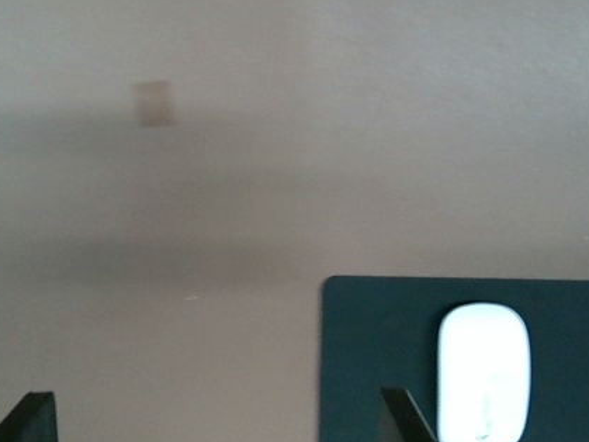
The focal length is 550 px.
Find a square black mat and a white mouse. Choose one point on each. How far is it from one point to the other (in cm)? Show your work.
Square black mat: pixel (378, 341), depth ≈ 38.0 cm
White mouse: pixel (485, 376), depth ≈ 36.1 cm
Gap across the image ≈ 7.0 cm
Depth gap = 38.0 - 36.1 = 1.9 cm
Straight-line distance = sqrt(gap across the image^2 + depth gap^2) = sqrt(7.0^2 + 1.9^2) = 7.3 cm
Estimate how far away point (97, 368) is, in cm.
40.0
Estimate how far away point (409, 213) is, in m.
0.361
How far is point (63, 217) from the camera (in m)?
0.379
